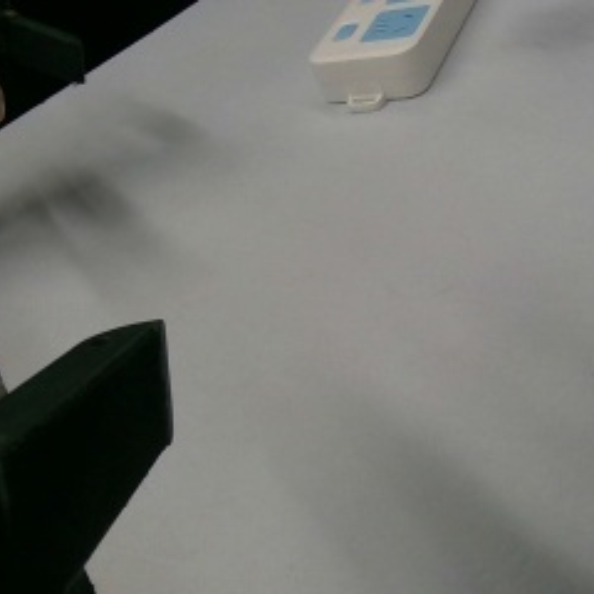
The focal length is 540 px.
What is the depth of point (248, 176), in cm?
31.0
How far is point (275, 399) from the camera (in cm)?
20.7
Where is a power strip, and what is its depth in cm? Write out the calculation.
Location: (379, 55)
Edge pixels: (310, 55), (444, 55)
Size in pixels = 444 - 310 = 134 px
Real size ≈ 7.7 cm
Distance = focal length × real size / size in pixels = 540 × 7.7 / 134 = 31.0 cm
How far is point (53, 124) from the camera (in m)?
0.465
